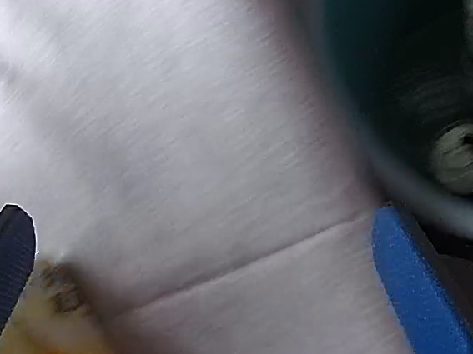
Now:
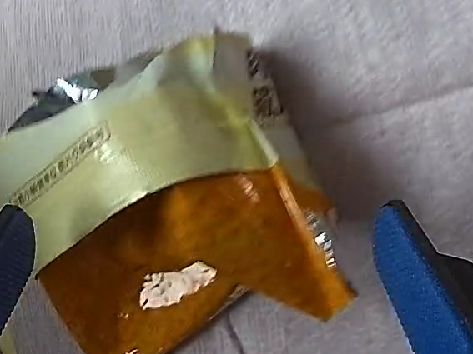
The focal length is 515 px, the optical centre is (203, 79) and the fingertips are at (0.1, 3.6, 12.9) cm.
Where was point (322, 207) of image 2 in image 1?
out of view
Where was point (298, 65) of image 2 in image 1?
[85, 273]
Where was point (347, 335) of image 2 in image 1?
out of view
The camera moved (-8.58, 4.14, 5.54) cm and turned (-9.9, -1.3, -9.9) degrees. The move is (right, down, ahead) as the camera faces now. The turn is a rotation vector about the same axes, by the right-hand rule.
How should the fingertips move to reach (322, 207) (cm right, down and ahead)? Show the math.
Match in image 1: out of view, so can't triangulate
Estimated depth: about 12.8 cm
Right of the camera: about 3.1 cm
Down from the camera: about 3.3 cm
From the fingertips = (right, down, depth) - fingertips = (3.1, 3.3, 12.8) - (0.1, 3.6, 12.9) = (3.0, -0.3, -0.1) cm
Is that point where the fingertips would close? maybe
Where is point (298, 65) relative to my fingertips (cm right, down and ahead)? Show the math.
Match in image 1: (85, 273)
Lens distortion: large, but it has little effect on this depth
Corrected for the turn = (85, 273) rotated by (9.9, 1.3, 9.9) degrees = (80, 156)
Disparity in x = 80 - 298 = -218 px
Pixels from centre = 80 - 203 = -123 px
Depth = (focal length * move right - pixels from centre * move ahead) / disparity = (515 * (-8.58) - (-123) * 5.54) / (-218) = (-4418.7 - (-681.42)) / (-218) = -3737.28 / (-218) = 17.1 cm
Right of the camera = (x - centre x) * depth / focal length = (298 - 203) * 17.1 / 515 = 3.2 cm
Down from the camera = (y - centre y) * depth / focal length = (65 - 79) * 17.1 / 515 = -0.5 cm
From the fingertips = (right, down, depth) - fingertips = (3.2, -0.5, 17.1) - (0.1, 3.6, 12.9) = (3.1, -4.1, 4.2) cm
Is that point where the fingertips would close? no
